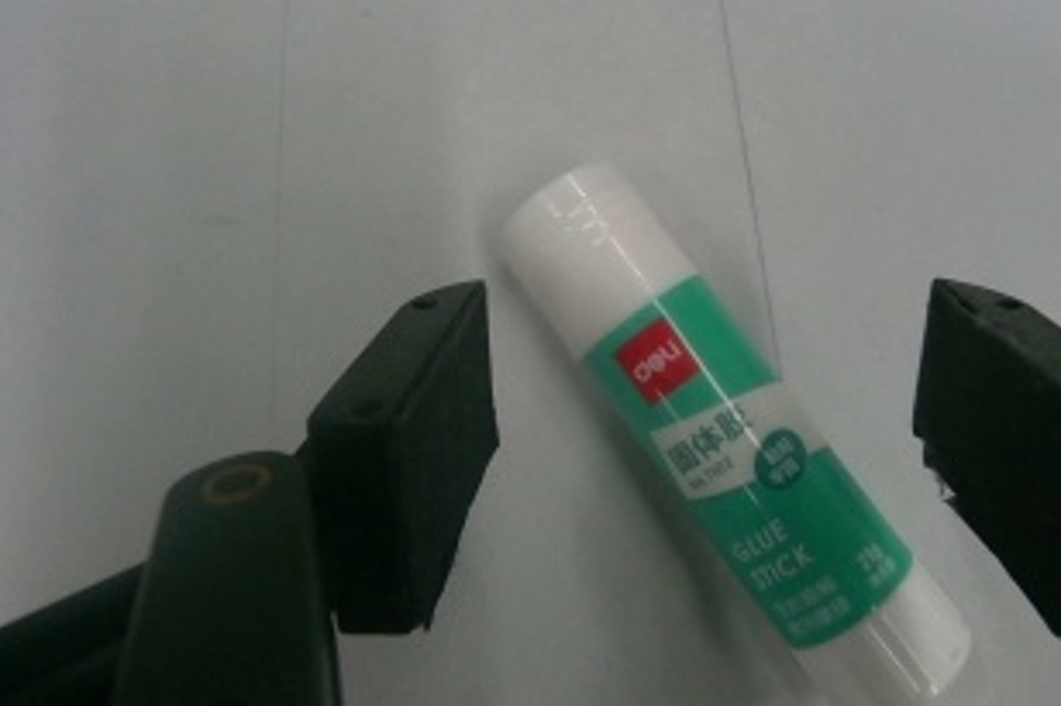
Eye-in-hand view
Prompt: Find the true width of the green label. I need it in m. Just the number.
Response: 0.021

